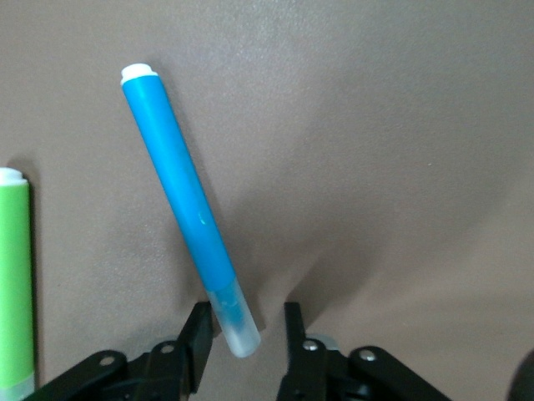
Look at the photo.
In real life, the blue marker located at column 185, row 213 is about 0.13 meters long.
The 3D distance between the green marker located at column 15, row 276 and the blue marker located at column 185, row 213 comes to 0.08 meters.
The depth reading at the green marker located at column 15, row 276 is 0.14 meters.
